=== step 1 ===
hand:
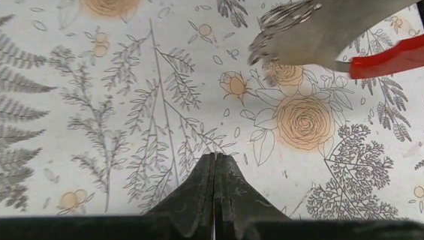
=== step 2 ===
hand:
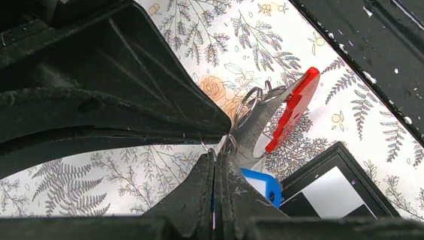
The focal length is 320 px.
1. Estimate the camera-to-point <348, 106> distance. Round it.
about 11 inches
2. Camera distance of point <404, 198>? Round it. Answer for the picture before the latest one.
about 8 inches
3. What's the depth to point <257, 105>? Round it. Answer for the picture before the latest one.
about 9 inches
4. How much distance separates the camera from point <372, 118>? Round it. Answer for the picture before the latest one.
about 9 inches
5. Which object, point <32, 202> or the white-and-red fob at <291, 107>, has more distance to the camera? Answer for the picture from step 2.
point <32, 202>
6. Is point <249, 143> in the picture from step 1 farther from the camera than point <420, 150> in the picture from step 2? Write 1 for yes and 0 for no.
0
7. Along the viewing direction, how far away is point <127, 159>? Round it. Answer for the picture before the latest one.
about 9 inches
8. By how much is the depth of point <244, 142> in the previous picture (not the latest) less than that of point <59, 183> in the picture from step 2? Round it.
7 inches
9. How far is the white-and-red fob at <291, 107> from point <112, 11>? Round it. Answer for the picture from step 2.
about 5 inches
